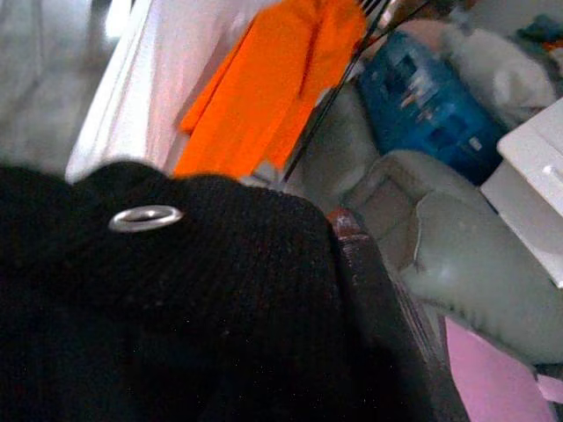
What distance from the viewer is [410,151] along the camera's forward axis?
924 millimetres

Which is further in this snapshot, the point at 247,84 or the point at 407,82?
the point at 407,82

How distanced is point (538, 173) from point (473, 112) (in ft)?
0.755

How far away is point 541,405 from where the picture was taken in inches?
28.72

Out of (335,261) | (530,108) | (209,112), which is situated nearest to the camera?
(335,261)

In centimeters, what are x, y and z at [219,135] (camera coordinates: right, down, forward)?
(-12.2, -13.9, 68.4)

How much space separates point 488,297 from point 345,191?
455mm

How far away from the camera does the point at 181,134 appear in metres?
0.726

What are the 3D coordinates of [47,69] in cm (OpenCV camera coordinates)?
(-75.7, -44.4, 113.7)

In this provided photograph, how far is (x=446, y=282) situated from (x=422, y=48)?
77.2cm

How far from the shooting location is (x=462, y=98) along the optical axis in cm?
92.0

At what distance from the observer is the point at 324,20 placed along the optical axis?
64.6cm

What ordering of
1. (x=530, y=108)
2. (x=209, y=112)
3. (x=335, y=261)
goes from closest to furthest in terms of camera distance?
(x=335, y=261) → (x=209, y=112) → (x=530, y=108)

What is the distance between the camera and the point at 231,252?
0.062m

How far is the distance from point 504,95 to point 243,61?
0.723 meters

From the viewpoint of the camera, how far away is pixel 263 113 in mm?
722

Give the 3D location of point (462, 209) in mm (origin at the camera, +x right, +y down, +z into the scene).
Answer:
(383, 3, 759)

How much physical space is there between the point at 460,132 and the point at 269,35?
589 mm

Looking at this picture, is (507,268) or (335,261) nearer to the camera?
(335,261)

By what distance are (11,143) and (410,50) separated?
114.7 cm

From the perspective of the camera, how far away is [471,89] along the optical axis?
1.002 metres

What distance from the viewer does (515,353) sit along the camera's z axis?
0.782 meters
